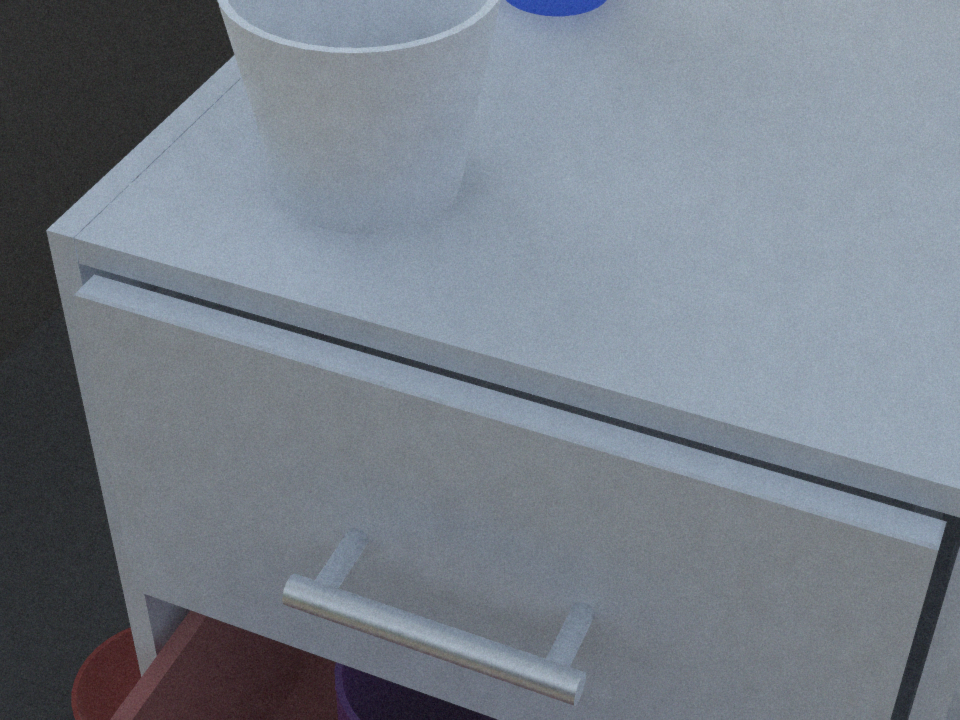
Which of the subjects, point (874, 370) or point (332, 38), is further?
point (332, 38)

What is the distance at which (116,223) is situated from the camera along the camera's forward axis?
1.750ft

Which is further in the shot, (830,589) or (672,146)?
(672,146)

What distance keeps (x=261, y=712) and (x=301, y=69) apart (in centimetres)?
37.8

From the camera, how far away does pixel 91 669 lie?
968mm

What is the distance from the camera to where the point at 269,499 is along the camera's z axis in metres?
0.551

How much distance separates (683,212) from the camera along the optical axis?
540 mm

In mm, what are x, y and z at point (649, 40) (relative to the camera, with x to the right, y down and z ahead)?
(67, -125, 627)

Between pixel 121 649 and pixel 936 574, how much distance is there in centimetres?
54.2

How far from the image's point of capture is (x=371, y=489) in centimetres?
52.5

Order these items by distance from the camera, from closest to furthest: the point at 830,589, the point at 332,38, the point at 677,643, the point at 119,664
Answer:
the point at 830,589
the point at 677,643
the point at 332,38
the point at 119,664

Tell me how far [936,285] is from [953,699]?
19.35 inches

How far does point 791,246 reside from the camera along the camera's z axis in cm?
52.6

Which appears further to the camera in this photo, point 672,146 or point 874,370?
point 672,146

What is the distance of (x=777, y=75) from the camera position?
0.608 meters

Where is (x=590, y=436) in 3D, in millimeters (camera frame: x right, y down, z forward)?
(33, 23, 475)

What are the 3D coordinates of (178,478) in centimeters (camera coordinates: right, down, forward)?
(-10.7, 4.2, 56.5)

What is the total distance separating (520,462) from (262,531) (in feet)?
0.395

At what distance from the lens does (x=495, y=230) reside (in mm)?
531

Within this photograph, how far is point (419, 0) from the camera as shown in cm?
54.5

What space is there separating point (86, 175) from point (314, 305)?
828 mm

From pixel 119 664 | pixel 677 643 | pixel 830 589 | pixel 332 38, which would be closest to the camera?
pixel 830 589

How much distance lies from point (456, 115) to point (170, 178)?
0.111 meters
